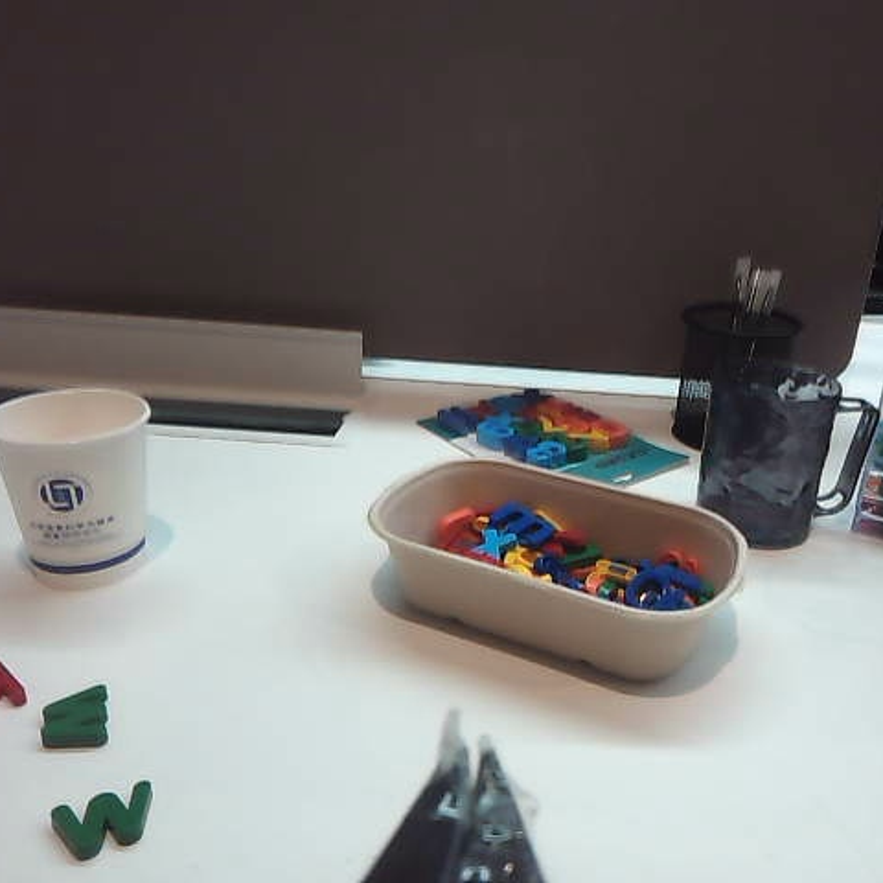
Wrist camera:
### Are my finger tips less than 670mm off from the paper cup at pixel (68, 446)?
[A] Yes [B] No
A

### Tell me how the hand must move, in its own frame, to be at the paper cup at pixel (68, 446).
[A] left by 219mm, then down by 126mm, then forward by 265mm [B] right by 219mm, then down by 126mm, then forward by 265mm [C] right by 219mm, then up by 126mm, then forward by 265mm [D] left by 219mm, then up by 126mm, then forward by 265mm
A

